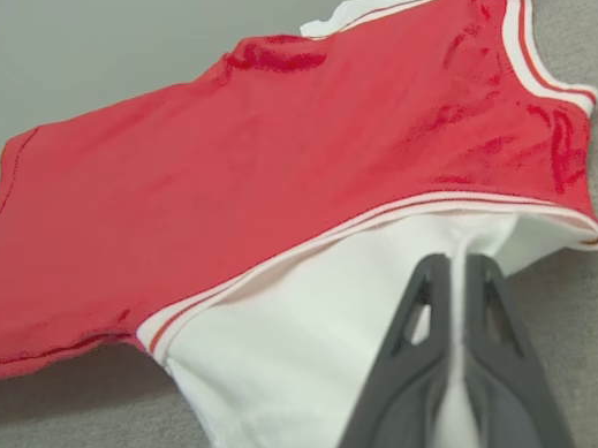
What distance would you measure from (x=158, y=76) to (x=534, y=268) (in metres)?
0.78

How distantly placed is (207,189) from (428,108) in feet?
0.43

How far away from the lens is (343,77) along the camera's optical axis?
35.1 centimetres

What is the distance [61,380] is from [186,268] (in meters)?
0.08

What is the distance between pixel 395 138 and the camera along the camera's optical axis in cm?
25.8

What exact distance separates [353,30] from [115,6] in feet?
1.70

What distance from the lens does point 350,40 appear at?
1.257ft

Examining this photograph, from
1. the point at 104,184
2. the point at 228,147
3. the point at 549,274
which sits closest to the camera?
the point at 549,274

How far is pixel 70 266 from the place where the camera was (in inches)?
13.37

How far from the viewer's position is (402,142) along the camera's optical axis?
25.5 cm

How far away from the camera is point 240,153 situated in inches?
13.74

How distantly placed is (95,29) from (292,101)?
22.61 inches

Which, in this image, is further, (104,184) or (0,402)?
(104,184)

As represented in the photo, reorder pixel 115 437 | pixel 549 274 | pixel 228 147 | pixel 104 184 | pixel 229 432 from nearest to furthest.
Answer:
1. pixel 229 432
2. pixel 549 274
3. pixel 115 437
4. pixel 228 147
5. pixel 104 184

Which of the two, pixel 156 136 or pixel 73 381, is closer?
pixel 73 381

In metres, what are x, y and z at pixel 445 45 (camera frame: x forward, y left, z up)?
(0.306, -0.079, 0.100)

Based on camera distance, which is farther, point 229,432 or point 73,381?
point 73,381

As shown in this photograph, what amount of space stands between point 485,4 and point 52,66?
742 mm

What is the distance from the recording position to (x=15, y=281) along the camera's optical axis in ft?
1.16

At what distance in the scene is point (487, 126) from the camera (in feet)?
0.79

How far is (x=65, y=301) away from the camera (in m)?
0.30

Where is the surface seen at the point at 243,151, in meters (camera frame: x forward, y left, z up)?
(0.350, 0.030, 0.042)

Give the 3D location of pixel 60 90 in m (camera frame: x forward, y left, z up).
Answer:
(0.942, 0.333, 0.193)
